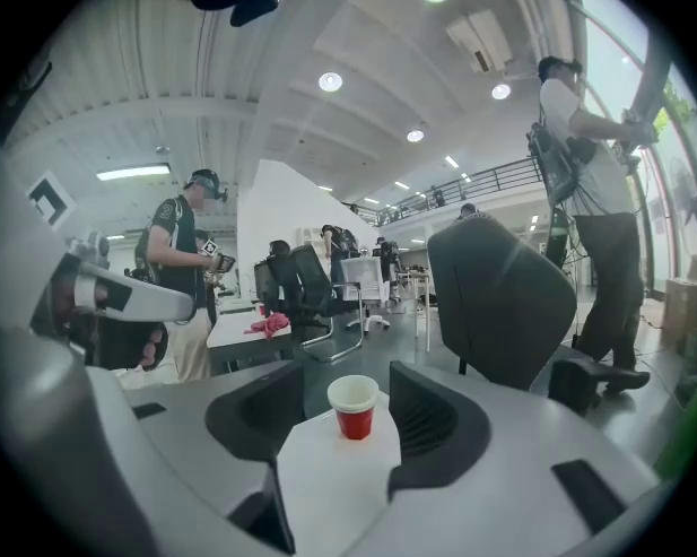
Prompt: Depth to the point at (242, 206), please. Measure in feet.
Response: 8.5 feet

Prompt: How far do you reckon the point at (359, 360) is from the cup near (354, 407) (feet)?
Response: 4.1 feet

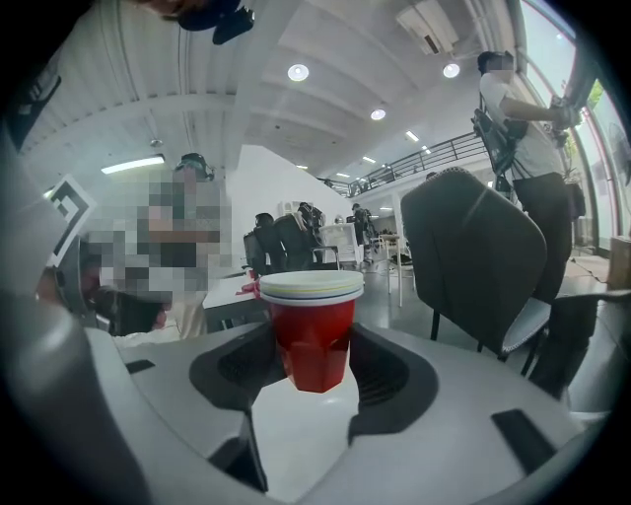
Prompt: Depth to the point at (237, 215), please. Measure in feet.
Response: 9.1 feet

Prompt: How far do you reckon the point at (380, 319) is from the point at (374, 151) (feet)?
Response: 23.3 feet

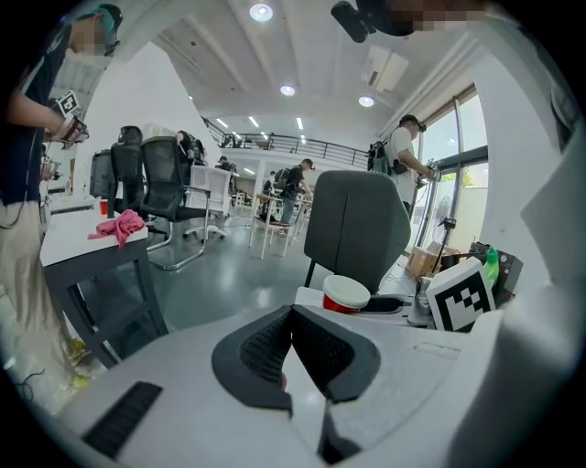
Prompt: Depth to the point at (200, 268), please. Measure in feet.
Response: 3.4 feet

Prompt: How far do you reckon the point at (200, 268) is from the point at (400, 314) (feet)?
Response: 4.3 feet

